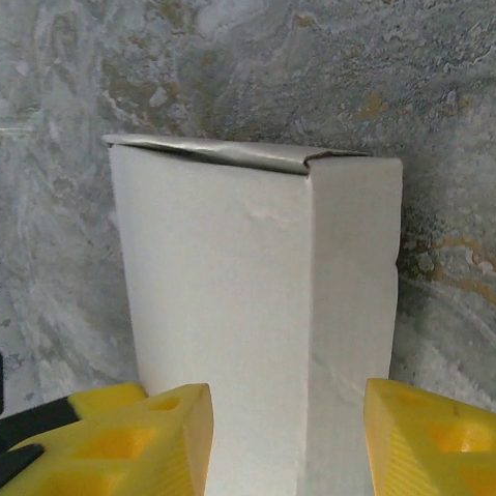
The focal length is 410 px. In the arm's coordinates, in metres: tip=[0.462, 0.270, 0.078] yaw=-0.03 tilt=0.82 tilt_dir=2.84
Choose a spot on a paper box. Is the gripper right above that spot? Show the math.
Paper box: pixel (253, 311)
Where the gripper would land: (382, 342)
Offset right in the image ≈ -0.033 m
Offset up in the image ≈ 0.007 m
Image right, in the arm's axes = (cos(yaw), sin(yaw)) = (cos(-0.03), sin(-0.03)) = (1.000, -0.030)
Image up, in the arm's axes = (-sin(yaw), cos(yaw)) = (0.030, 1.000)
Move = offset right * image right + offset up * image up = -0.033 * (1.000, -0.030) + 0.007 * (0.030, 1.000) = (-0.033, 0.008) m
Target = tip + move = (0.462, 0.270) + (-0.033, 0.008) = (0.429, 0.278) m
Length of the move = sqrt((-0.033)^2 + 0.008^2) = 0.034 m
Lined up (within 0.02 m)? 0.034 >= 0.02, so no
